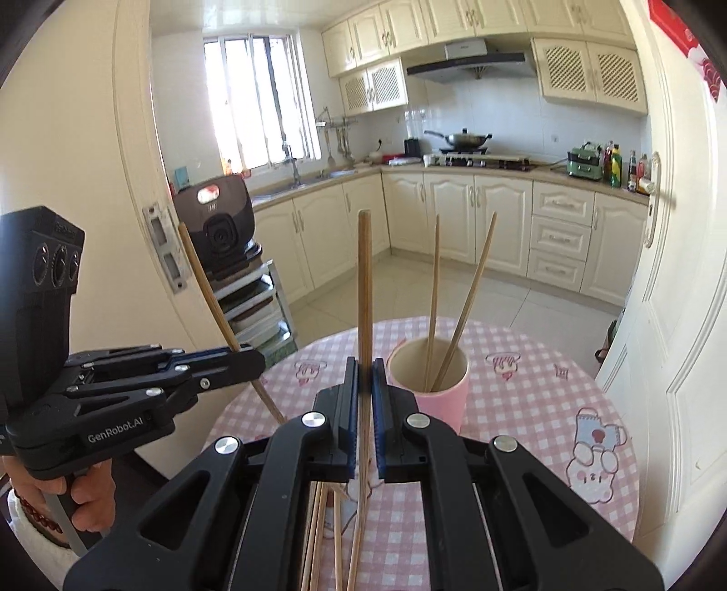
The pink cup @ (443, 400) and the checked tablecloth @ (523, 409) are 154 millimetres apart.
Along the camera's viewing axis, the pink cup @ (443, 400) is 226 millimetres out.
The distance between the camera and the checked tablecloth @ (523, 409) comes out to 290 millimetres.
Taking depth into account, the spot at pixel (200, 136) and the spot at pixel (523, 323) are 2402 millimetres apart.
